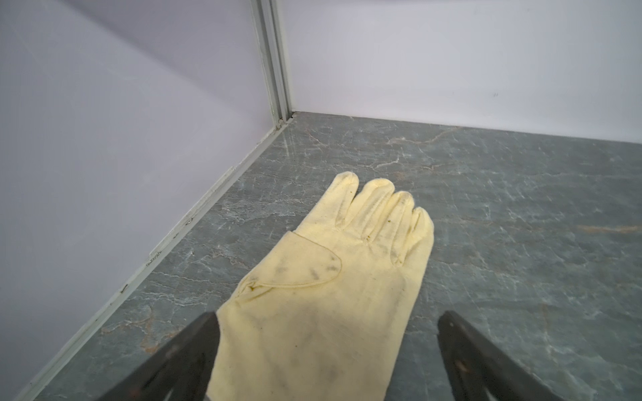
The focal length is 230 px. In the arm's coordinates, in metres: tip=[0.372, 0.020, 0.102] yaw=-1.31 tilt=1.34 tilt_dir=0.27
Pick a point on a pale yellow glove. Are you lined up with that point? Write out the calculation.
Pale yellow glove: pixel (330, 278)
Spot straight below the gripper: (330, 385)
Error right in the image ≈ 0.002 m
Error up in the image ≈ 0.072 m
Image right, in the arm's axes = (cos(yaw), sin(yaw)) = (cos(-1.31), sin(-1.31)) = (0.258, -0.966)
Image up, in the arm's axes = (-sin(yaw), cos(yaw)) = (0.966, 0.258)
Move = error right × image right + error up × image up = 0.002 × (0.258, -0.966) + 0.072 × (0.966, 0.258) = (0.070, 0.017) m
Goal = tip + move = (0.372, 0.020) + (0.070, 0.017) = (0.442, 0.037) m
Distance to move = √(0.070² + 0.017²) = 0.072 m
Lined up (within 0.02 m)? 0.072 ≥ 0.02, so no
